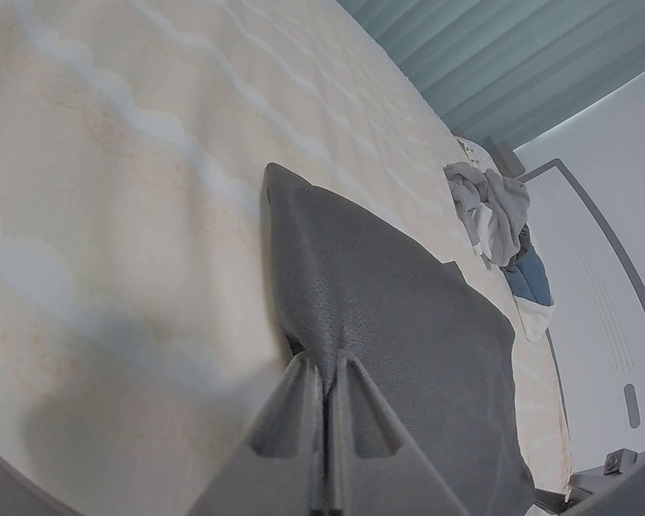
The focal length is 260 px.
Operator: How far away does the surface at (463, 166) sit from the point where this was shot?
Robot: Somewhere near 45.7 centimetres.
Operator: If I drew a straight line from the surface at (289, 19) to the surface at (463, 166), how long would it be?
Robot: 40.4 centimetres
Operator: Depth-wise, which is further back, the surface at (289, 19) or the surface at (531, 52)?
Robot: The surface at (531, 52).
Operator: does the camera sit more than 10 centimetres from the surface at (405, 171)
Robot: yes
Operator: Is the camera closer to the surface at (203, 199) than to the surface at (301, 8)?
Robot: yes
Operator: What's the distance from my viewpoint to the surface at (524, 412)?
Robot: About 33.9 centimetres.
